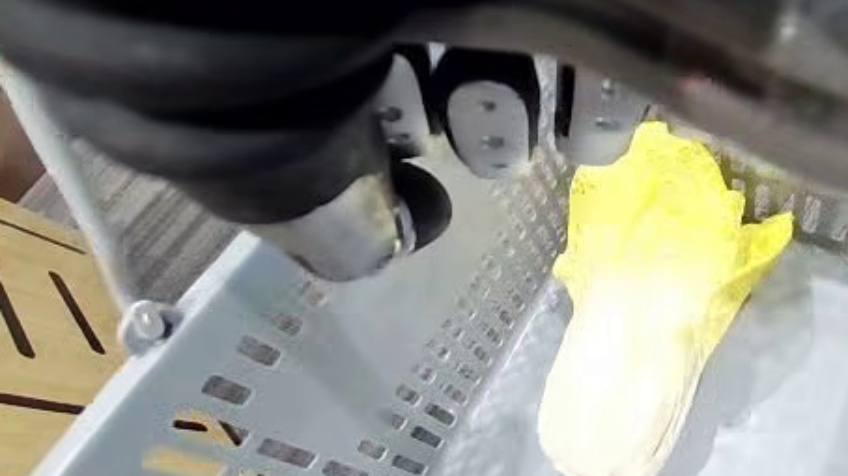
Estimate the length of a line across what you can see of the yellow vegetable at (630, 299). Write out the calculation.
Physical span ≈ 17.5 cm
Edge pixels: (546, 451), (711, 156)
Span in pixels = √((711 - 546)² + (451 - 156)²) = 338 px
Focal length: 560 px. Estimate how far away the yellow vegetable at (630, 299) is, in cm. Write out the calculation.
Distance from the camera = focal length · physical span / span in pixels = 560 · 17.5 / 338 = 29.0 cm
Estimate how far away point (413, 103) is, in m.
0.09
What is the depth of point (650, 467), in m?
0.27
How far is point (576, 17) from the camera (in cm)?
6.3
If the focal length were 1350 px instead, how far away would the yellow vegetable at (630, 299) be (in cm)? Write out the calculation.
Distance from the camera = focal length · physical span / span in pixels = 1350 · 17.5 / 338 = 69.9 cm
